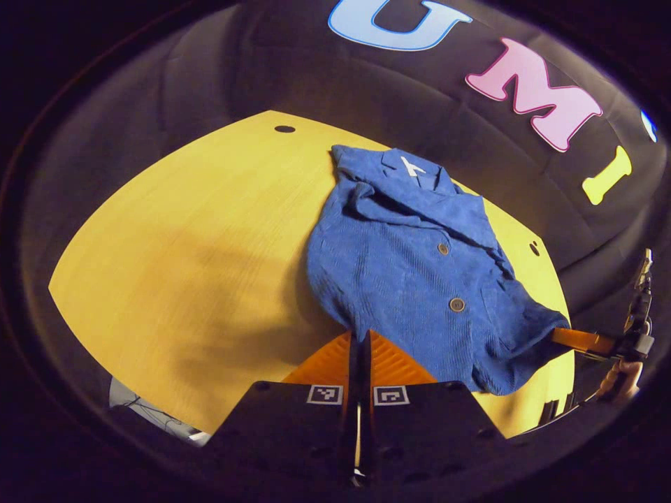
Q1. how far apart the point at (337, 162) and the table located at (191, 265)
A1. 0.307 meters

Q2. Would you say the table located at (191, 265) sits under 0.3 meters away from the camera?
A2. yes

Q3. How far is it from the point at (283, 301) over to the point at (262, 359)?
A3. 0.065 meters

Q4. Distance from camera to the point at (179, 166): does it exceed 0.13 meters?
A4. yes

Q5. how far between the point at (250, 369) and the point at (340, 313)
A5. 0.097 meters

